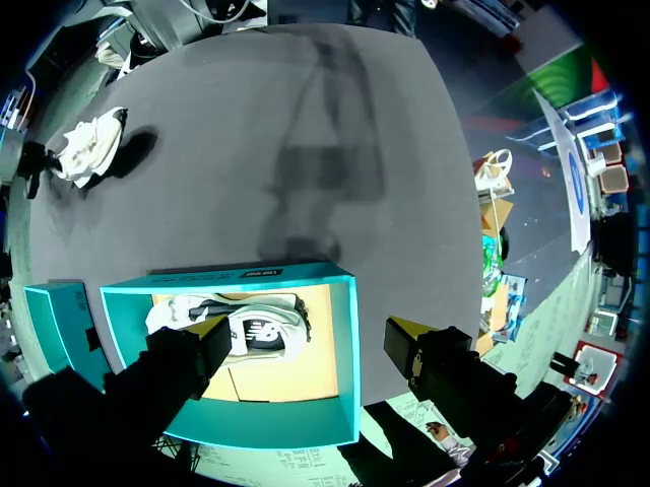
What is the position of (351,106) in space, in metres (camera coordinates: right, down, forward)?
(0.069, -0.276, 0.366)

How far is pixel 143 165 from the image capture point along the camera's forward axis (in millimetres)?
323

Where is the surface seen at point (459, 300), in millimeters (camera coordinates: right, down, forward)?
(325, 133, 402)

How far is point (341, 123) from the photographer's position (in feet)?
1.20

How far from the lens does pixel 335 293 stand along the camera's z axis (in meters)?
0.32

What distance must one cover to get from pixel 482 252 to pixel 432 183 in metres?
0.22

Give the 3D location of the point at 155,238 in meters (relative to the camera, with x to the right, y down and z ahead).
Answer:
(-0.314, -0.008, 0.332)

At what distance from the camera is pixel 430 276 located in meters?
0.39

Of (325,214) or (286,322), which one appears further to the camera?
(325,214)

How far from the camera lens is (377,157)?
374mm

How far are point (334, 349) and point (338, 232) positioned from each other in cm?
21.5

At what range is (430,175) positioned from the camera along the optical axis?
15.25 inches

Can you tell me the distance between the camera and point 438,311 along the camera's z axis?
39.5 centimetres

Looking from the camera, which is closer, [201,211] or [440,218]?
[201,211]

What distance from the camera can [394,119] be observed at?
1.236ft

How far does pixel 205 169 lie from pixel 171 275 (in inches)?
7.91

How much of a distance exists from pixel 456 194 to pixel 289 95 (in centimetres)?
40.9

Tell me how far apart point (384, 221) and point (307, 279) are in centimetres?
21.5

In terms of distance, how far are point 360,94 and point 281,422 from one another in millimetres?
671

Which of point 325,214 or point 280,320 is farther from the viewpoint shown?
point 325,214

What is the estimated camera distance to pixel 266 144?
35.2 cm
